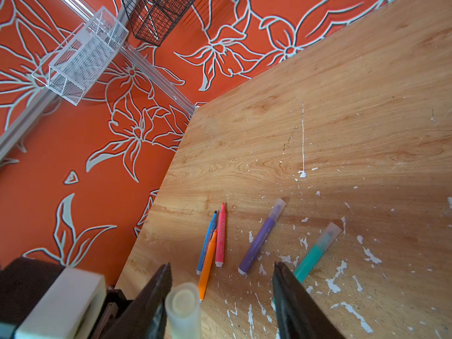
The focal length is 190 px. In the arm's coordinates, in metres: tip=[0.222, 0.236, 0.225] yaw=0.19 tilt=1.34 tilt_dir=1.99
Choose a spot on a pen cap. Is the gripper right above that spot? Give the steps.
Pen cap: at (182, 306)
Spot straight below the gripper: (356, 319)
Error right in the image ~ -0.007 m
Error up in the image ~ -0.014 m, ignoring height (the point only appears above the landing spot because of the viewpoint)
Image right, in the arm's axes = (cos(yaw), sin(yaw)) = (cos(0.19), sin(0.19)) = (0.982, 0.189)
Image up, in the arm's axes = (-sin(yaw), cos(yaw)) = (-0.189, 0.982)
Move = error right * image right + error up * image up = -0.007 * (0.982, 0.189) + (-0.014) * (-0.189, 0.982) = (-0.004, -0.015) m
Target = tip + move = (0.222, 0.236) + (-0.004, -0.015) = (0.218, 0.221) m
Distance to move = sqrt((-0.004)**2 + (-0.015)**2) = 0.016 m
Lined up (within 0.02 m)? 0.016 < 0.02, so yes
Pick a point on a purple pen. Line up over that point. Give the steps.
Purple pen: at (278, 206)
Spot straight below the gripper: (356, 319)
Error right in the image ~ -0.050 m
Error up in the image ~ 0.149 m
Image right, in the arm's axes = (cos(yaw), sin(yaw)) = (cos(0.19), sin(0.19)) = (0.982, 0.189)
Image up, in the arm's axes = (-sin(yaw), cos(yaw)) = (-0.189, 0.982)
Move = error right * image right + error up * image up = -0.050 * (0.982, 0.189) + 0.149 * (-0.189, 0.982) = (-0.077, 0.137) m
Target = tip + move = (0.222, 0.236) + (-0.077, 0.137) = (0.145, 0.373) m
Distance to move = sqrt((-0.077)**2 + 0.137**2) = 0.157 m
Lined up before the move (within 0.02 m)? 0.157 >= 0.02, so no
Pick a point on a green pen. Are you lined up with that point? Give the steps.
Green pen: at (314, 254)
Spot straight below the gripper: (356, 319)
Error right in the image ~ -0.017 m
Error up in the image ~ 0.064 m
Image right, in the arm's axes = (cos(yaw), sin(yaw)) = (cos(0.19), sin(0.19)) = (0.982, 0.189)
Image up, in the arm's axes = (-sin(yaw), cos(yaw)) = (-0.189, 0.982)
Move = error right * image right + error up * image up = -0.017 * (0.982, 0.189) + 0.064 * (-0.189, 0.982) = (-0.029, 0.060) m
Target = tip + move = (0.222, 0.236) + (-0.029, 0.060) = (0.193, 0.296) m
Distance to move = sqrt((-0.029)**2 + 0.060**2) = 0.067 m
Lined up (within 0.02 m)? 0.067 >= 0.02, so no
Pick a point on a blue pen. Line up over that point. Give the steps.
Blue pen: at (213, 221)
Spot straight below the gripper: (356, 319)
Error right in the image ~ -0.205 m
Error up in the image ~ 0.180 m
Image right, in the arm's axes = (cos(yaw), sin(yaw)) = (cos(0.19), sin(0.19)) = (0.982, 0.189)
Image up, in the arm's axes = (-sin(yaw), cos(yaw)) = (-0.189, 0.982)
Move = error right * image right + error up * image up = -0.205 * (0.982, 0.189) + 0.180 * (-0.189, 0.982) = (-0.235, 0.138) m
Target = tip + move = (0.222, 0.236) + (-0.235, 0.138) = (-0.013, 0.374) m
Distance to move = sqrt((-0.235)**2 + 0.138**2) = 0.273 m
Lined up before the move (within 0.02 m)? 0.273 >= 0.02, so no
